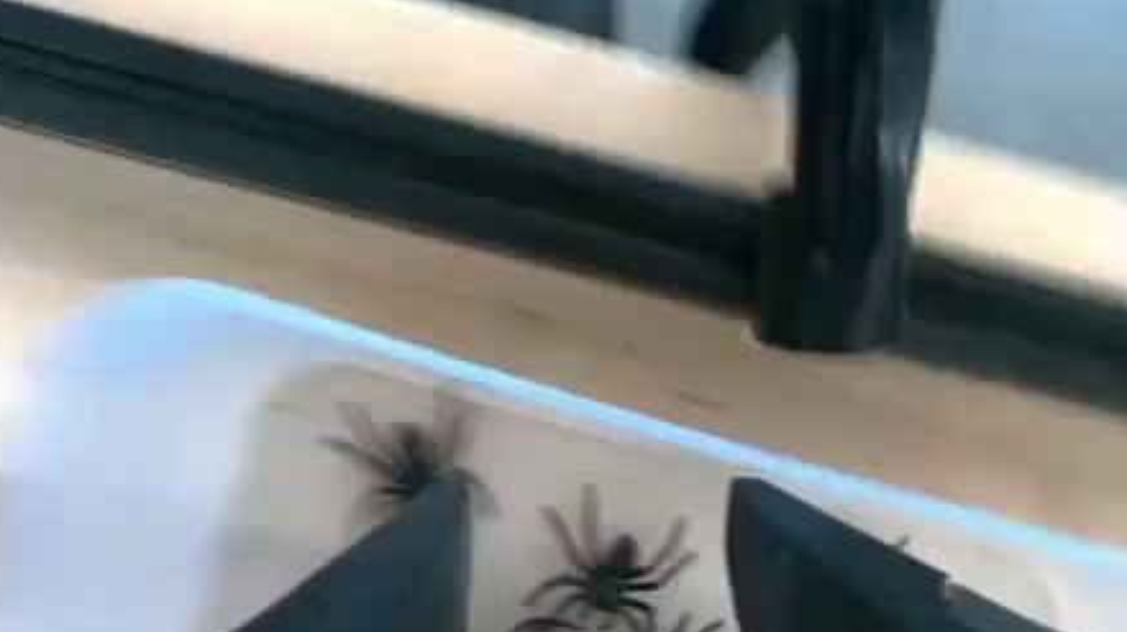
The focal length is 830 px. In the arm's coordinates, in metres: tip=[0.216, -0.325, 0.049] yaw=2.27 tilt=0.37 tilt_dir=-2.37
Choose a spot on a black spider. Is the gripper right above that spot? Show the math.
Black spider: at (608, 579)
Spot straight below the gripper: (591, 466)
Offset right in the picture ~ 0.003 m
Offset up in the picture ~ -0.022 m
Picture right, in the arm's axes = (cos(yaw), sin(yaw)) = (cos(2.27), sin(2.27)) = (-0.644, 0.765)
Picture up, in the arm's axes = (-sin(yaw), cos(yaw)) = (-0.765, -0.644)
Move = offset right * picture right + offset up * picture up = 0.003 * (-0.644, 0.765) + (-0.022) * (-0.765, -0.644) = (0.015, 0.016) m
New position = tip + move = (0.216, -0.325) + (0.015, 0.016) = (0.231, -0.309) m
Distance to move = sqrt(0.015**2 + 0.016**2) = 0.022 m
Lined up (within 0.02 m)? 0.022 >= 0.02, so no
